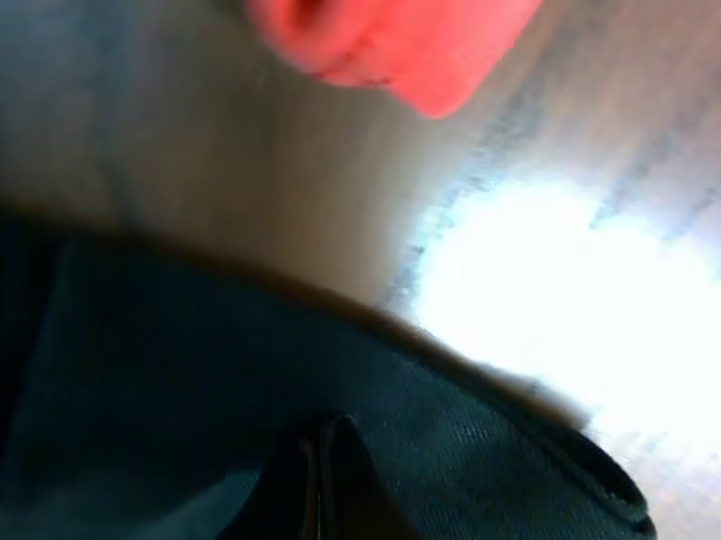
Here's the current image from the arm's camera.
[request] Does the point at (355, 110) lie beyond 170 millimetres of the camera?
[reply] No
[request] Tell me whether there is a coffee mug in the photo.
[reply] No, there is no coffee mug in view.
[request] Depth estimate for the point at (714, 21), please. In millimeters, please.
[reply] 73
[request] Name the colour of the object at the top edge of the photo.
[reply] Bright red
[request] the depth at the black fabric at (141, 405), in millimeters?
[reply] 89
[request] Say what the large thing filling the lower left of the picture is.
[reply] It is a piece of dark fabric with a folded edge.
